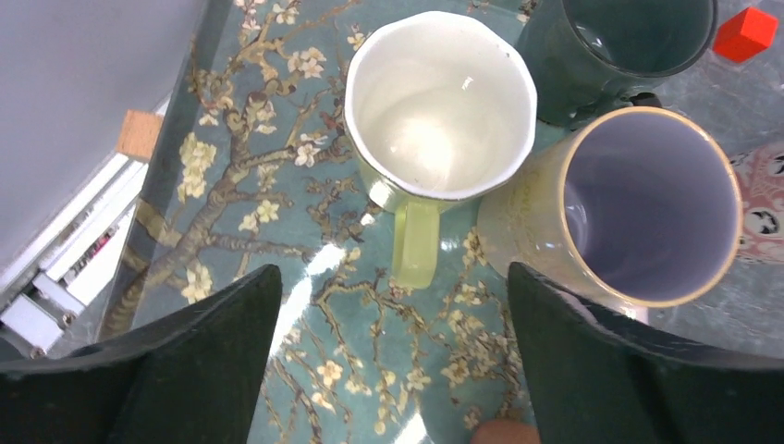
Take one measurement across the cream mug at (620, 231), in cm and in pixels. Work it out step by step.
Physical size ≈ 8.1 cm
Edge pixels: (565, 138), (664, 306)
Apparent size = sqrt((664 - 565)^2 + (306 - 138)^2) = 195 px
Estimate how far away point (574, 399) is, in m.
0.094
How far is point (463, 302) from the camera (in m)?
0.271
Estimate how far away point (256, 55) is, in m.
0.280
